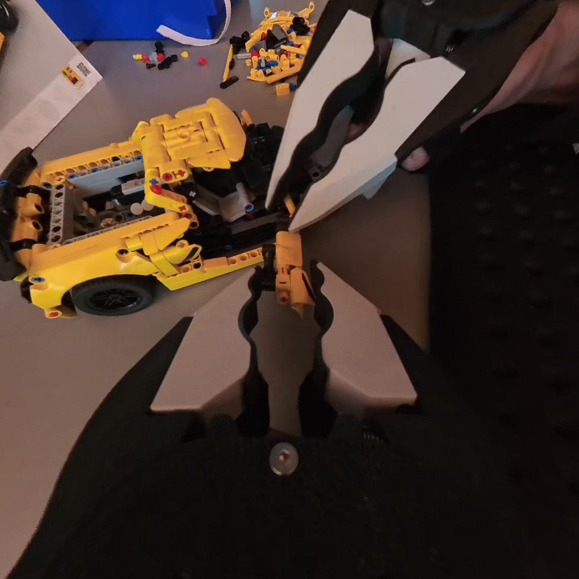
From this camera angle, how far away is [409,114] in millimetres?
112

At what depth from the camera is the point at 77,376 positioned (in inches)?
6.44

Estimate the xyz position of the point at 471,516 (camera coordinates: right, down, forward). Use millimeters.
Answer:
(32, 40, 42)

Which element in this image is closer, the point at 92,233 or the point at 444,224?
the point at 92,233

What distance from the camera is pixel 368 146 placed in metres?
0.118

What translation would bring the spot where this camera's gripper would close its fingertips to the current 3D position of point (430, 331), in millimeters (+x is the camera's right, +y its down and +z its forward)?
(90, 42, 3)

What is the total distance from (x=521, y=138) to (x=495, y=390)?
7.93 inches

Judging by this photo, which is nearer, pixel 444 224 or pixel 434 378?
pixel 434 378

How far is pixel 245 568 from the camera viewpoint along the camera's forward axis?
3.7 centimetres

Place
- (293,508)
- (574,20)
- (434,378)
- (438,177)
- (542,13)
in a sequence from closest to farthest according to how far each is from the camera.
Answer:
(293,508) → (434,378) → (542,13) → (574,20) → (438,177)

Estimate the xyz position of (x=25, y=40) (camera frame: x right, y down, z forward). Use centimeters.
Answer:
(-29.0, -27.4, 26.7)

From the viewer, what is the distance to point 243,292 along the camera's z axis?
0.348ft

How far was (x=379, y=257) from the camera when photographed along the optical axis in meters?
0.182

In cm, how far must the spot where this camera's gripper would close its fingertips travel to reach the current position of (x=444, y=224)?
11.8

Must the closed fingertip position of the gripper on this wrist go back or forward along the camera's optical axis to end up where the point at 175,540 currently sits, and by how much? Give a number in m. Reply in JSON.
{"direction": "back", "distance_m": 0.113}

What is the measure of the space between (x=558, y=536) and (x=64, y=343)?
288mm

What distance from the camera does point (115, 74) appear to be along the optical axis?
0.336 metres

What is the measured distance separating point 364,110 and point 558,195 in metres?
0.147

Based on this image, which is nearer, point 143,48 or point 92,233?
point 92,233

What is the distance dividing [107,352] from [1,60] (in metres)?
0.339

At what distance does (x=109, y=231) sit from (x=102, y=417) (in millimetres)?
125

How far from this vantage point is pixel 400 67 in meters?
0.112

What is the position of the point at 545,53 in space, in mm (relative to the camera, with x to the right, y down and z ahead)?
(139, -128, 132)

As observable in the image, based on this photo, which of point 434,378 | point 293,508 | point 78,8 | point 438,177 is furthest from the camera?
point 78,8

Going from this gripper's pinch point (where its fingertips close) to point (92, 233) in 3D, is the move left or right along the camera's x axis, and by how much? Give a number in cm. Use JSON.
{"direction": "left", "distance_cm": 11.9}

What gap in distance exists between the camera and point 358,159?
4.74 inches

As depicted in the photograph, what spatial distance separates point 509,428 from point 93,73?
0.550 m
